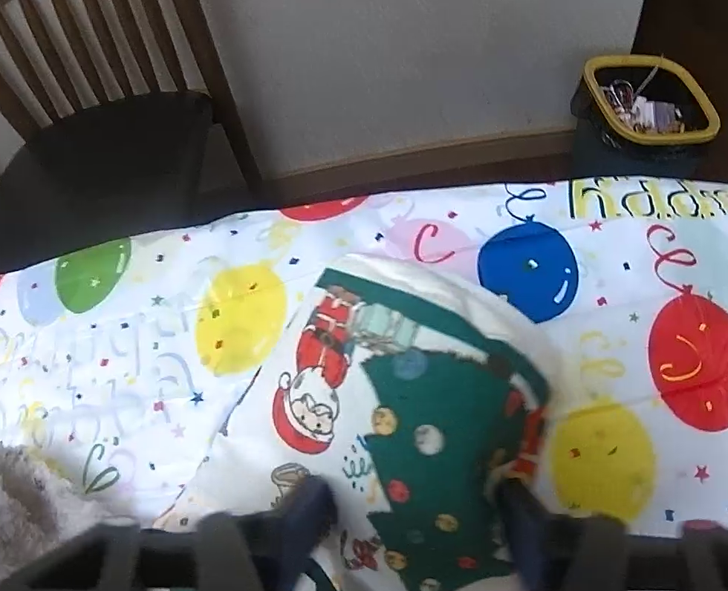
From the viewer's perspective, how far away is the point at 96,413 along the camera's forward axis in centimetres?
19.9

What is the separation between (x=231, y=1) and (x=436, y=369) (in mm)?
837

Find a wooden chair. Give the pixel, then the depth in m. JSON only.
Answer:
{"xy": [77, 41], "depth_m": 0.730}

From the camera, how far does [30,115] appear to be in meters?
0.819

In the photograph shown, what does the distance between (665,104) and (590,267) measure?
3.052ft

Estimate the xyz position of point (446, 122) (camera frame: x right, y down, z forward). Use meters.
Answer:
(0.157, -0.349, 1.061)

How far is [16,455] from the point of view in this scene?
168 mm

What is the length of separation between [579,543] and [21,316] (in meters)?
0.252

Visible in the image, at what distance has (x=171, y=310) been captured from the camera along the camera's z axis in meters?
0.214

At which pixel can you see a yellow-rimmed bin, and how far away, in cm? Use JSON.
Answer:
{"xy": [649, 108], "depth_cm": 90.2}

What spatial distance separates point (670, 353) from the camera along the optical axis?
0.176 metres

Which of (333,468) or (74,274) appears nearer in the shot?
(333,468)

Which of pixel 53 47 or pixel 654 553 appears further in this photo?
pixel 53 47

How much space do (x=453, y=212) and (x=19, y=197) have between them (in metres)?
0.783

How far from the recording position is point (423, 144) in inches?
43.67

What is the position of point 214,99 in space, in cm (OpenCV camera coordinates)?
(-23.3, -30.6, 79.8)

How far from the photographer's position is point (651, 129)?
871 mm

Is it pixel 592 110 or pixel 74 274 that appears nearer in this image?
pixel 74 274

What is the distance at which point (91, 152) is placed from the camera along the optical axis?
748mm
